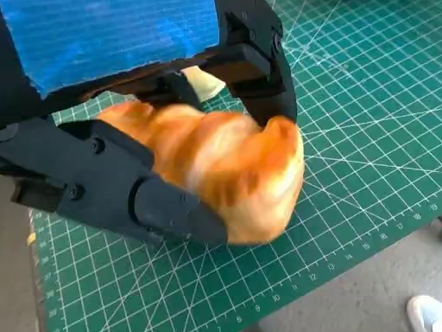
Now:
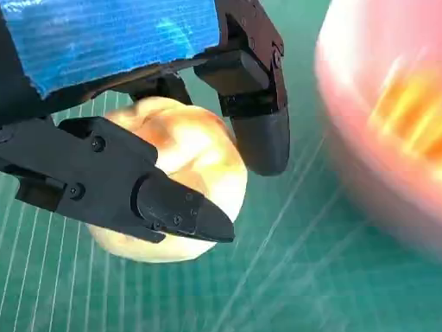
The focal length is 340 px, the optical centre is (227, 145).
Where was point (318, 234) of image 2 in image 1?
[307, 17]
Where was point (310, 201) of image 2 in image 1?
[291, 0]
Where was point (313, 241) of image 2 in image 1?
[305, 22]
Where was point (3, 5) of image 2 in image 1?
on the gripper
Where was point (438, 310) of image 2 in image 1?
[422, 25]
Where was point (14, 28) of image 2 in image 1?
on the gripper
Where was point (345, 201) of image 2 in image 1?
out of view
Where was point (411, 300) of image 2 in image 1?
[399, 27]
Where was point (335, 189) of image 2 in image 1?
out of view
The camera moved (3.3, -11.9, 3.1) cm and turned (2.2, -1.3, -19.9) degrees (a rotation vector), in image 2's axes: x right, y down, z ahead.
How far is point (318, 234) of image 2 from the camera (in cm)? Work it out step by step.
Same point in image 1: (307, 17)
Lens distortion: small
Corrected for the turn = (307, 17) rotated by (-2.2, 1.3, 19.9) degrees = (351, 66)
Disparity in y = 66 − 234 = -168 px
Pixels from centre = 66 − 145 = -79 px
Depth = (focal length × move down − pixels from centre × move ahead) / disparity = (340 × (-11.9) − (-79) × 3.1) / (-168) = (-4046 − (-244.9)) / (-168) = -3801.1 / (-168) = 22.6 cm
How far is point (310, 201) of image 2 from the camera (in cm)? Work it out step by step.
Same point in image 1: (291, 0)
Lens distortion: small
Corrected for the turn = (291, 0) rotated by (-2.2, 1.3, 19.9) degrees = (341, 45)
Disparity in y = 45 − 201 = -156 px
Pixels from centre = 45 − 145 = -100 px
Depth = (focal length × move down − pixels from centre × move ahead) / disparity = (340 × (-11.9) − (-100) × 3.1) / (-156) = (-4046 − (-310)) / (-156) = -3736 / (-156) = 23.9 cm
